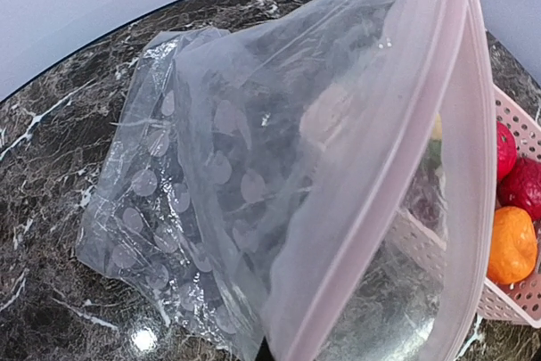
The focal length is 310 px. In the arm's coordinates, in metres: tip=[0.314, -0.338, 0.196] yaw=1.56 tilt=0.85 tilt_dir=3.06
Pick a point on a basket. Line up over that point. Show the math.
Basket: at (526, 302)
Going straight down, the gripper lands at: (267, 315)
Error right in the image: about 0.249 m
Error up in the image: about -0.018 m (measured in the arm's xy plane; from this camera angle, the point appears above the landing spot)
Image right, in the arm's axes = (cos(yaw), sin(yaw)) = (cos(1.56), sin(1.56)) = (0.011, 1.000)
Image up, in the arm's axes = (-sin(yaw), cos(yaw)) = (-1.000, 0.011)
Move = error right * image right + error up * image up = 0.249 * (0.011, 1.000) + (-0.018) * (-1.000, 0.011) = (0.021, 0.249) m
New position = tip + move = (0.314, -0.338) + (0.021, 0.249) = (0.335, -0.089) m
Length of the move = sqrt(0.021^2 + 0.249^2) = 0.250 m
Lined up before the move (within 0.02 m)? 0.250 >= 0.02, so no
